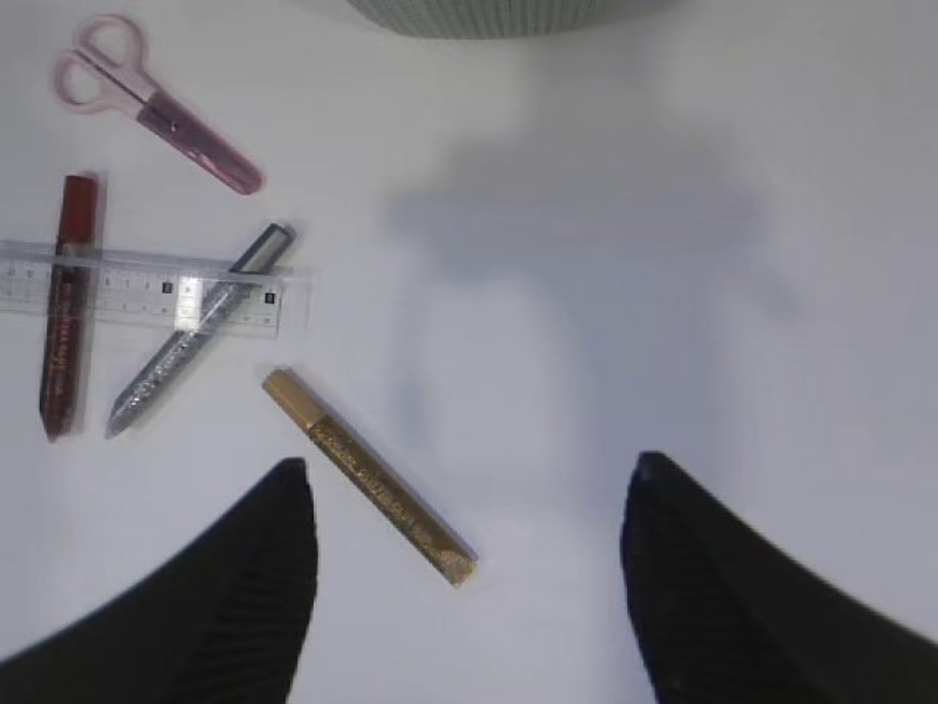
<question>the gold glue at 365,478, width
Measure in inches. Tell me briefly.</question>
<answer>The gold glue at 365,478 has a width of 0.6 inches.</answer>
